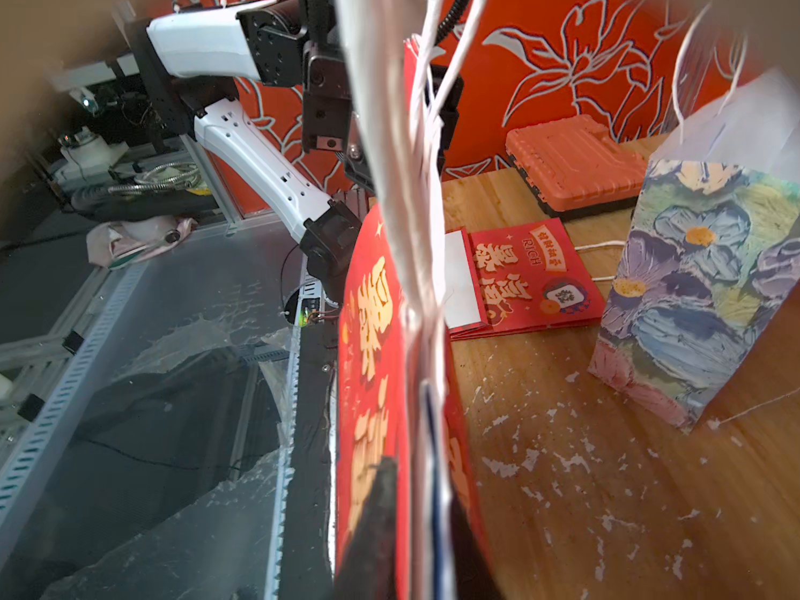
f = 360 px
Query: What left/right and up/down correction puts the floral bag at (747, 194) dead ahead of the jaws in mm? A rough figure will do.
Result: 230 millimeters right, 21 millimeters up
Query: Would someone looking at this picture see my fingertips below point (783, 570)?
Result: no
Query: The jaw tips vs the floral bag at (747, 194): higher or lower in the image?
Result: lower
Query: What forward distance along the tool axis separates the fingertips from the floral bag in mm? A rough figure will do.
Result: 182 millimeters
